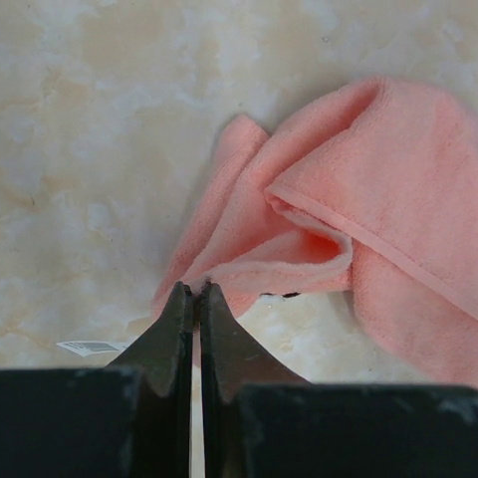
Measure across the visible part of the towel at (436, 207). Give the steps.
Actual size: about 15.2 cm
Opposite edges: (387, 350), (469, 112)
Size in the image = sqrt((469 - 387)^2 + (350 - 112)^2) = 252 px
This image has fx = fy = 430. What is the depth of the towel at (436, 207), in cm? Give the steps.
Depth = focal length * actual size / size in the image = 430 * 15.2 / 252 = 25.9 cm
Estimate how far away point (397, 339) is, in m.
0.268
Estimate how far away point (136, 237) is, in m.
0.262
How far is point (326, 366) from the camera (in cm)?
27.2
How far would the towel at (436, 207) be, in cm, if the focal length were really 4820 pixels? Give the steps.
Depth = focal length * actual size / size in the image = 4820 * 15.2 / 252 = 290.7 cm
